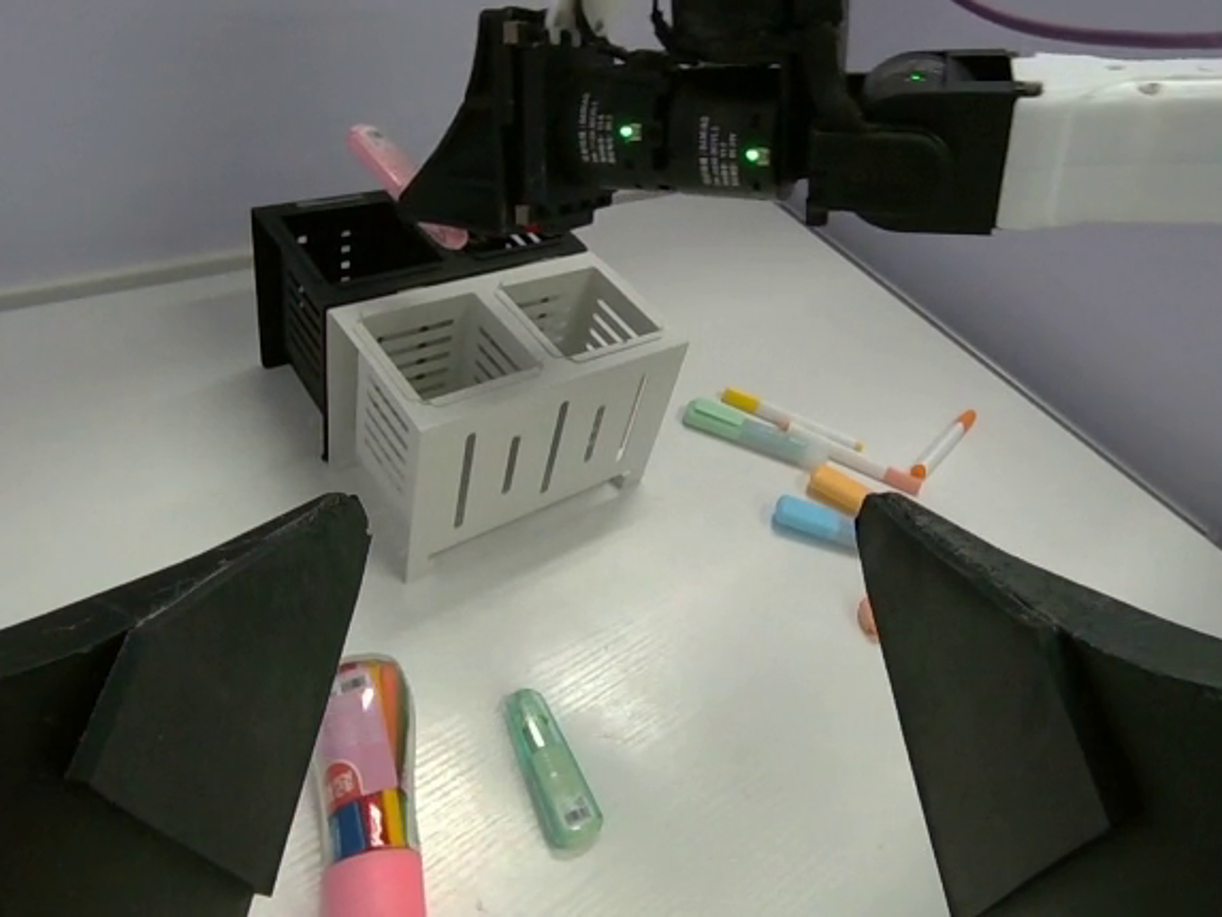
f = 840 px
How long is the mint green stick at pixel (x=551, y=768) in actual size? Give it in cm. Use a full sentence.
The physical length of the mint green stick at pixel (x=551, y=768) comes to roughly 8.7 centimetres.
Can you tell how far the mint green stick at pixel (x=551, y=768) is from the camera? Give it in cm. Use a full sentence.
Measured from the camera, the mint green stick at pixel (x=551, y=768) is 42.6 centimetres away.
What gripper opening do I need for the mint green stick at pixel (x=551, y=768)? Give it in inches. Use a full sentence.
The estimated width of the mint green stick at pixel (x=551, y=768) is 1.1 inches.
